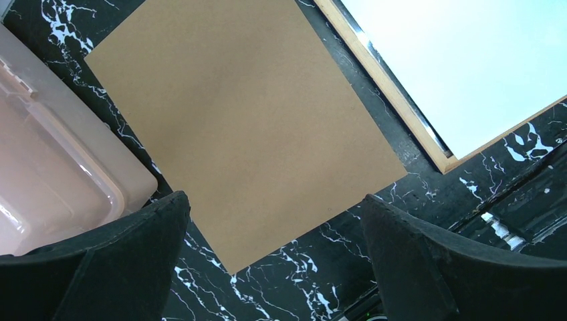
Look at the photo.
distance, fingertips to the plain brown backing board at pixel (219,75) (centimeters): 30.4
